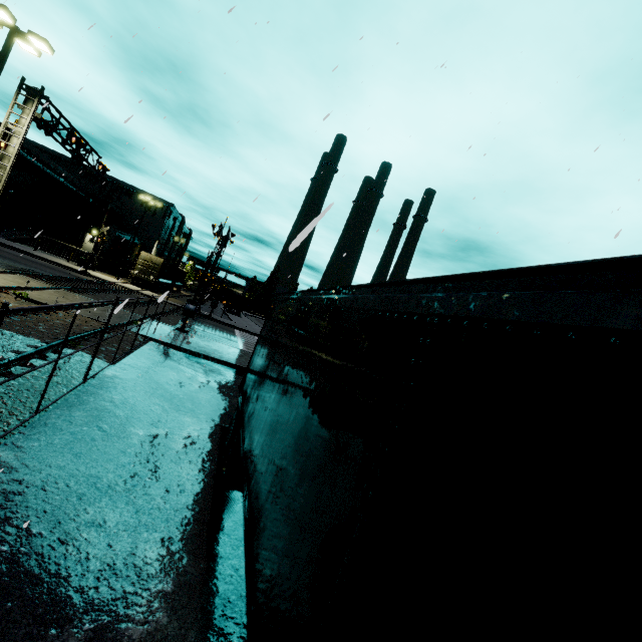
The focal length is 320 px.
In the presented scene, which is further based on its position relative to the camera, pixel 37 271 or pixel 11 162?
pixel 37 271

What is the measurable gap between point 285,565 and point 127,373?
8.81 m

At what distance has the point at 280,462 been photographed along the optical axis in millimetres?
3215

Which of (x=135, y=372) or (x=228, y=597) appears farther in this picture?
(x=135, y=372)

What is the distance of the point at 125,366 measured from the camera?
9812 millimetres

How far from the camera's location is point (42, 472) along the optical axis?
4.39 metres

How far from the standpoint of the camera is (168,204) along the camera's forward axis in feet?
205

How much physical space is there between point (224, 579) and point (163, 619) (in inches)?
35.3

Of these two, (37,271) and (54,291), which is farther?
(37,271)

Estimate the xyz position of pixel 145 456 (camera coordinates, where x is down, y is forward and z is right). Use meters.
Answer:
(2.63, 6.22, -3.39)

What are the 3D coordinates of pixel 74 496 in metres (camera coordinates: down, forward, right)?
(2.39, 4.39, -3.37)

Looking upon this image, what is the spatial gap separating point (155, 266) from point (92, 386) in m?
35.1

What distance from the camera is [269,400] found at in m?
4.73

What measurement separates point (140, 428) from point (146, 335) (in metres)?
8.54

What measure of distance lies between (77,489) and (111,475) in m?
0.68

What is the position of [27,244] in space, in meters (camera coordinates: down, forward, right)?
(-8.88, 37.16, -33.96)

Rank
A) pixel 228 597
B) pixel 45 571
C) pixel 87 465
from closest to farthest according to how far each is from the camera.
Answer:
pixel 45 571
pixel 228 597
pixel 87 465

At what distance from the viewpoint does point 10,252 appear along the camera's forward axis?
2695 centimetres

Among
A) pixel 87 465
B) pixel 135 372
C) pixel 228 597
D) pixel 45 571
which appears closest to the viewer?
pixel 45 571

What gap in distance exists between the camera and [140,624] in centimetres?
333

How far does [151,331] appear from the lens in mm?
15680

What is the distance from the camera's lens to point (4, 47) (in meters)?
12.6

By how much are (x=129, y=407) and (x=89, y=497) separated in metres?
3.16
